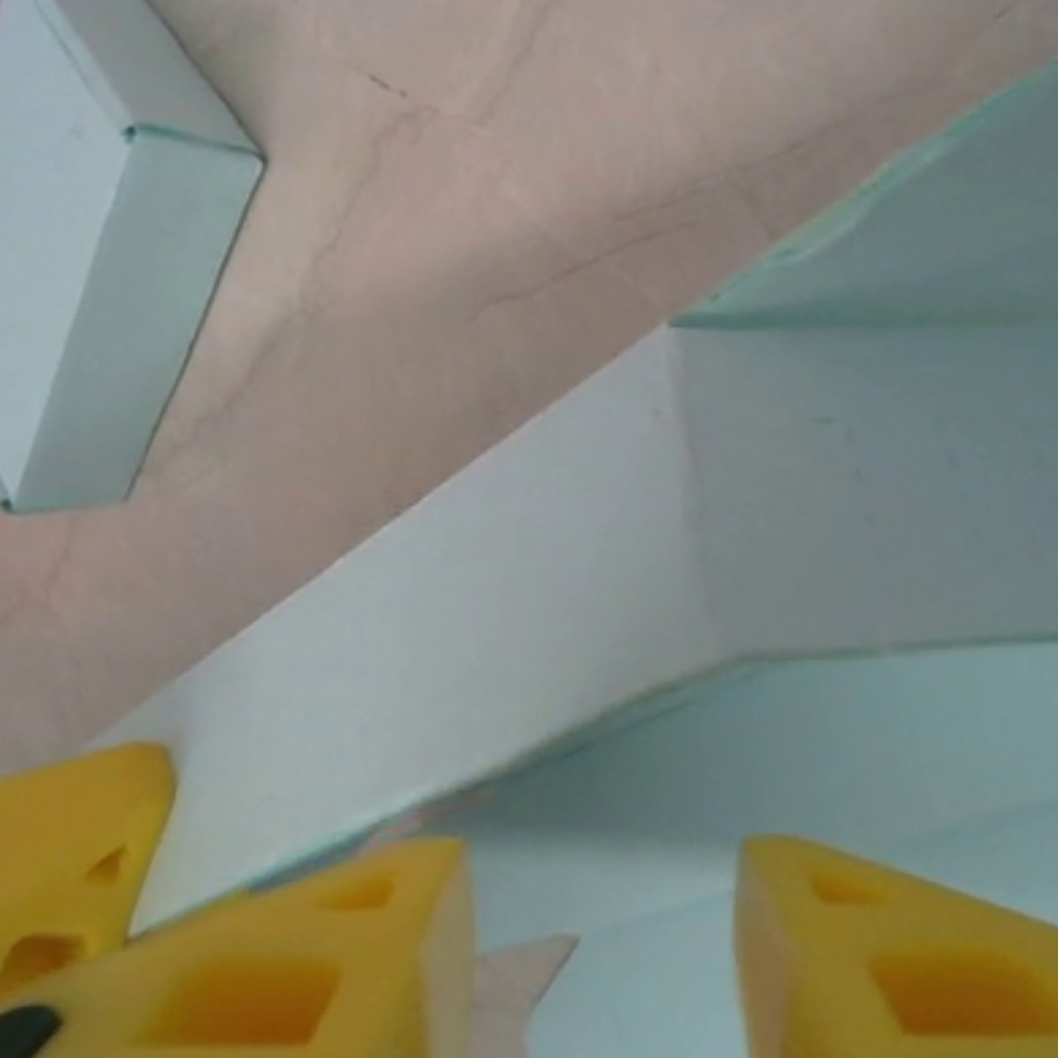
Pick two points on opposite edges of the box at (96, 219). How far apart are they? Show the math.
Actual size: about 17.3 cm
Endpoints: (24, 510), (150, 9)
Size in pixels = sqrt((150 - 24)^2 + (510 - 9)^2) = 517 px
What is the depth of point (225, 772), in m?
0.144
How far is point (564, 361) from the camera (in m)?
0.246
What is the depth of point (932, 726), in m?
0.192
